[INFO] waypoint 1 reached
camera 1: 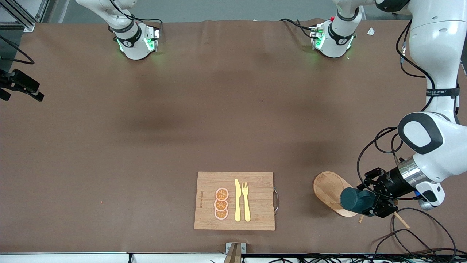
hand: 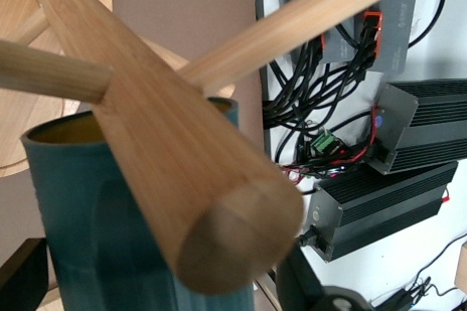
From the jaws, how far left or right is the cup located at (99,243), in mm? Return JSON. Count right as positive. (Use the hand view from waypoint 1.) {"right_mm": -13}
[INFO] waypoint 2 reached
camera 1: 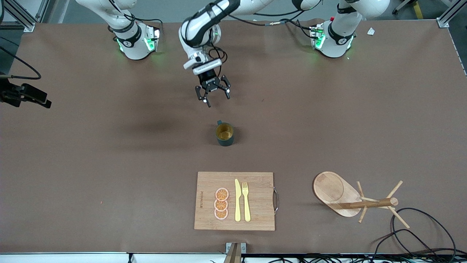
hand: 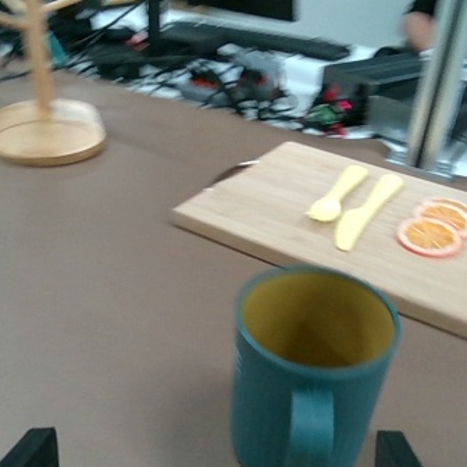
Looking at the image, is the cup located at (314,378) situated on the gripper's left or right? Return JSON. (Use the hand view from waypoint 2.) {"result": "right"}
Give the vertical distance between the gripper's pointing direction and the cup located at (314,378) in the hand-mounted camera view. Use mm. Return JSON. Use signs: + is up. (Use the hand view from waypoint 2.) {"up_mm": 4}
